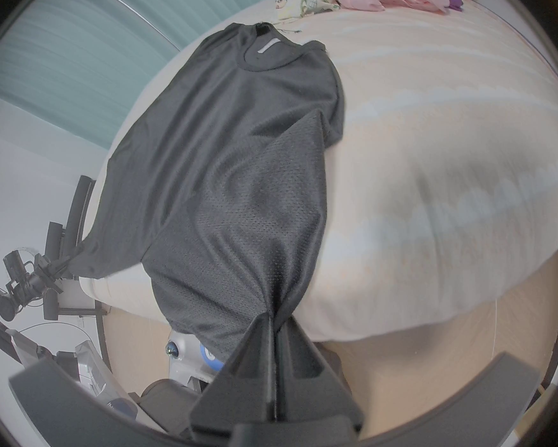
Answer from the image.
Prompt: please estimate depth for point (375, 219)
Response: 0.073 meters.

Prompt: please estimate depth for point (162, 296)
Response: 0.119 meters.

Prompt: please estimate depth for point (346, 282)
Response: 0.072 meters.

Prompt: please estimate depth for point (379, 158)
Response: 0.077 meters.

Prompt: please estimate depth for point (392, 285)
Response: 0.064 meters.

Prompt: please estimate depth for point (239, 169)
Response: 0.102 meters.

